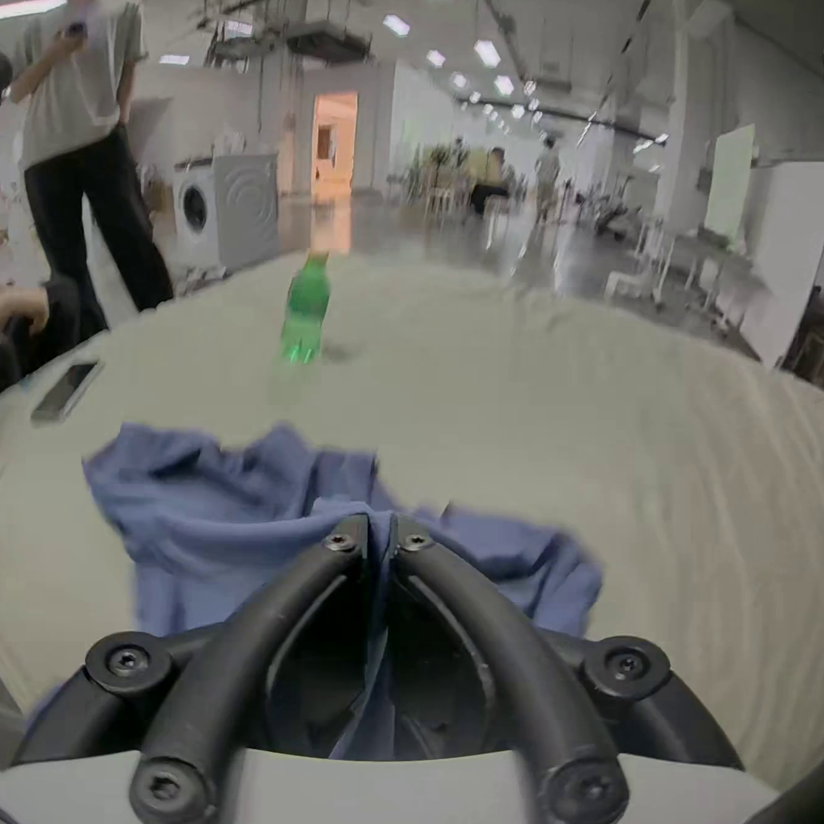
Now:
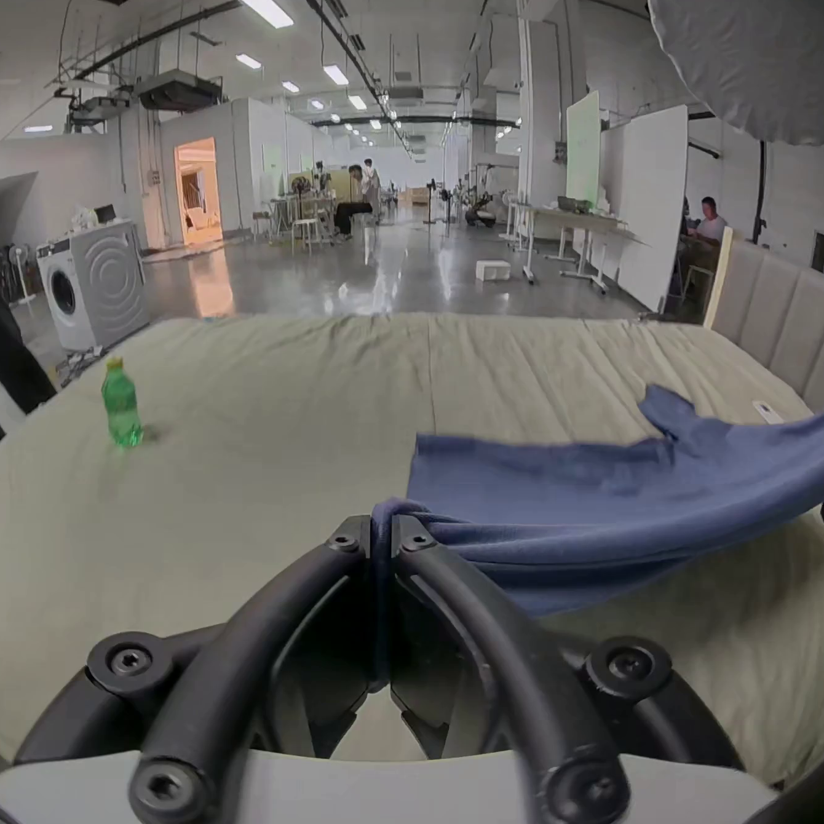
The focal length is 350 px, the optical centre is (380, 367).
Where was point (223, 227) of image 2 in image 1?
[353, 184]
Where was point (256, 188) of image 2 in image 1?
[391, 152]
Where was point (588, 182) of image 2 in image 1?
[730, 218]
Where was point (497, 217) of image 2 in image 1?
[628, 233]
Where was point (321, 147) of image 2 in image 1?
[461, 124]
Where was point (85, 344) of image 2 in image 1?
[209, 262]
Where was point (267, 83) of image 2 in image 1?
[414, 50]
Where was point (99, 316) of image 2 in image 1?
[229, 238]
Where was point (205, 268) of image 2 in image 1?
[325, 221]
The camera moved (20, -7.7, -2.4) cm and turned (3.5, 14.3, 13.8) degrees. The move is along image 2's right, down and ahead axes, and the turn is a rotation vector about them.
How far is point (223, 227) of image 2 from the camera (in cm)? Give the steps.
In image 1: (353, 184)
Lens distortion: too large to triangulate
Depth by eye ≈ 642.2 cm
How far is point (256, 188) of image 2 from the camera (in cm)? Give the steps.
In image 1: (391, 152)
Lens distortion: too large to triangulate
Depth by eye ≈ 605.9 cm
